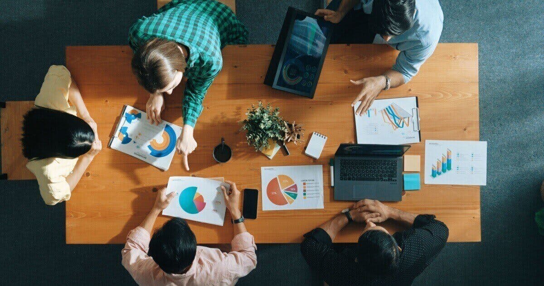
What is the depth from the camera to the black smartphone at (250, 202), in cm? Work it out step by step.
Edge pixels: (251, 188), (249, 219)
Physical span across the view: about 14.4 cm
Span in pixels = sqrt((251 - 249)^2 + (219 - 188)^2) = 31 px
Focal length: about 330 px
Distance from the camera = focal length * physical span / span in pixels = 330 * 14.4 / 31 = 153.3 cm
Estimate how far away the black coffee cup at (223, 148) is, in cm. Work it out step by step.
Edge pixels: (222, 137), (222, 163)
Physical span across the view: about 12.2 cm
Span in pixels = 163 - 137 = 26 px
Distance from the camera = focal length * physical span / span in pixels = 330 * 12.2 / 26 = 154.8 cm
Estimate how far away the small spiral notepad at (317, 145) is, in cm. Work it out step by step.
Edge pixels: (321, 134), (310, 157)
Physical span across the view: about 12.1 cm
Span in pixels = sqrt((321 - 310)^2 + (157 - 134)^2) = 25 px
Distance from the camera = focal length * physical span / span in pixels = 330 * 12.1 / 25 = 159.7 cm
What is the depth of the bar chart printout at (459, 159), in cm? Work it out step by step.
Edge pixels: (423, 163), (486, 163)
Physical span across the view: about 30.0 cm
Span in pixels = 486 - 423 = 63 px
Distance from the camera = focal length * physical span / span in pixels = 330 * 30.0 / 63 = 157.1 cm
